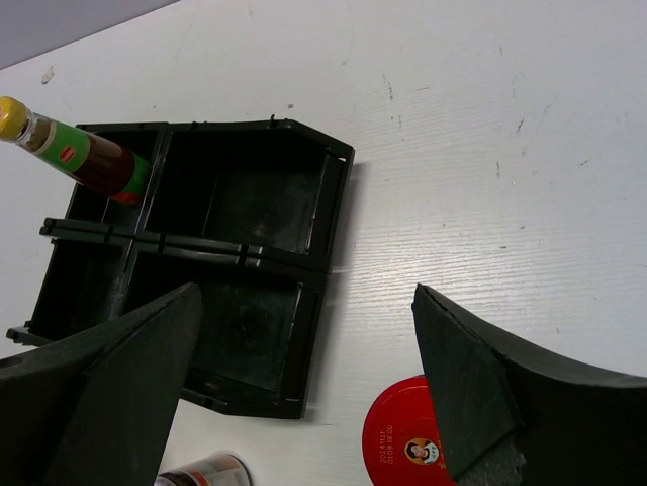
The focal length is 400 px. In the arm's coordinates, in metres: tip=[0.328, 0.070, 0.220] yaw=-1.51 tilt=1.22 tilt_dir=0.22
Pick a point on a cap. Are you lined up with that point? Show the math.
Cap: pixel (400, 440)
Where the gripper would land if it went straight down: (409, 337)
Gap right in the image ~ 0.018 m (measured parallel to the ground, though from here the point appears left of the landing spot)
Gap up in the image ~ -0.060 m
Image right, in the arm's axes = (cos(yaw), sin(yaw)) = (cos(-1.51), sin(-1.51)) = (0.061, -0.998)
Image up, in the arm's axes = (-sin(yaw), cos(yaw)) = (0.998, 0.061)
Move = gap right * image right + gap up * image up = 0.018 * (0.061, -0.998) + (-0.060) * (0.998, 0.061) = (-0.059, -0.022) m
New position = tip + move = (0.328, 0.070) + (-0.059, -0.022) = (0.269, 0.048) m
Length of the move = sqrt((-0.059)**2 + (-0.022)**2) = 0.063 m
Lined up (within 0.02 m)? 0.063 >= 0.02, so no
